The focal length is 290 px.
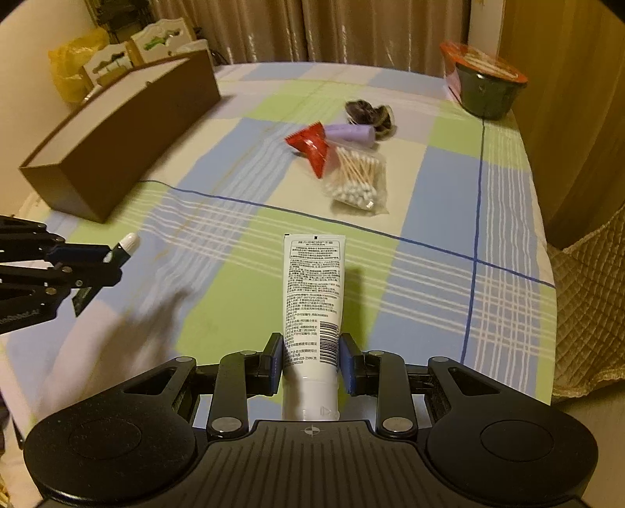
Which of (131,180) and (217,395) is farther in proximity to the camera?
(131,180)

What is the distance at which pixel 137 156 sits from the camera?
356 mm

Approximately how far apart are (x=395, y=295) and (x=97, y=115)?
66.2 cm

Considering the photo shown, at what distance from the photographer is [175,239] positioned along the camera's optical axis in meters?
0.29

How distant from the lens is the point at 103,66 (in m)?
0.95

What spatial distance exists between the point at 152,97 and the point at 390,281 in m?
0.42

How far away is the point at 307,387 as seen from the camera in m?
0.12

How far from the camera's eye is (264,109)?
436 mm

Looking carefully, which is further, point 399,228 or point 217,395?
point 399,228

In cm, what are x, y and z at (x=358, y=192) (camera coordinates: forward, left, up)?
(26.9, -4.5, 7.4)

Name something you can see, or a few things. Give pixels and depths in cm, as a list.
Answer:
- dark scrunchie (369, 111): 33.8 cm
- red-lidded instant noodle bowl (484, 84): 31.1 cm
- purple tube (352, 134): 32.5 cm
- red packet (311, 147): 31.5 cm
- open brown box (117, 129): 30.2 cm

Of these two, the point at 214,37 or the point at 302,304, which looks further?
the point at 214,37

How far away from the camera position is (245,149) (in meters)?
0.37

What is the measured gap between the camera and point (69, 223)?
34.9 centimetres

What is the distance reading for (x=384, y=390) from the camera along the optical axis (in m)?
0.07

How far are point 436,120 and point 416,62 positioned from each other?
1.12m

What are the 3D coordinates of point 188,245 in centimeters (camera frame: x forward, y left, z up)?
(28.7, 13.0, 2.5)

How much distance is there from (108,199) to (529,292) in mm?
516
